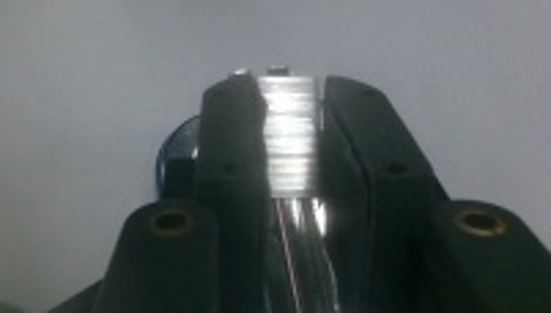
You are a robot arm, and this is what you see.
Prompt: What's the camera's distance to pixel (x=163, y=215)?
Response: Roughly 0.071m.

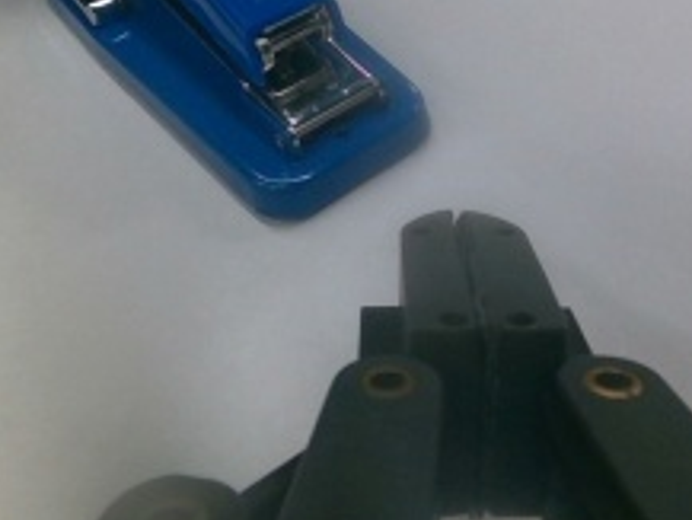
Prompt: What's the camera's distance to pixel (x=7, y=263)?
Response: Roughly 0.160m.

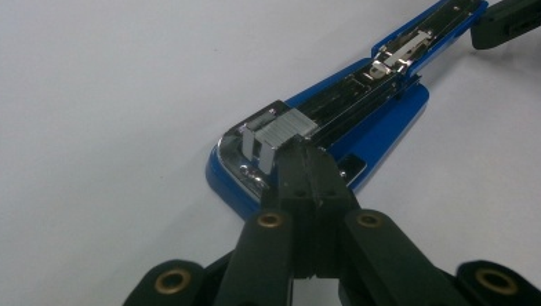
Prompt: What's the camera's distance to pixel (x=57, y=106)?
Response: Roughly 0.149m.

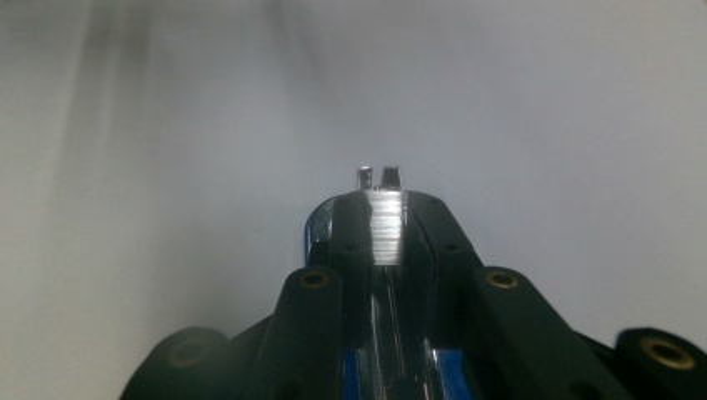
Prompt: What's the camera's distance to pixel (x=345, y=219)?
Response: Roughly 0.088m.

